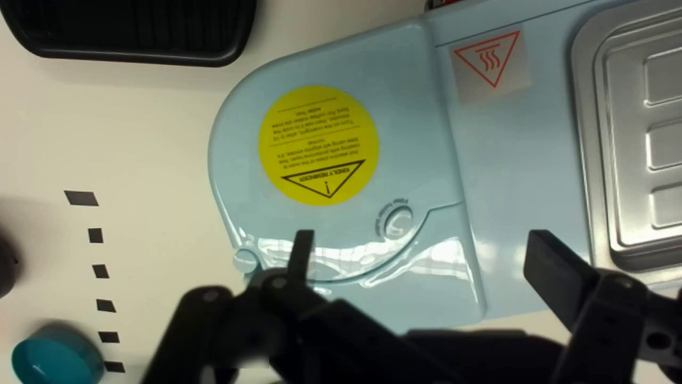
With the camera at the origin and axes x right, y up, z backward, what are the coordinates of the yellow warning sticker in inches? (-0.5, 1.1, -8.0)
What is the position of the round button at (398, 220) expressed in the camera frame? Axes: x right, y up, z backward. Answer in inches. (1.2, -0.6, -8.4)
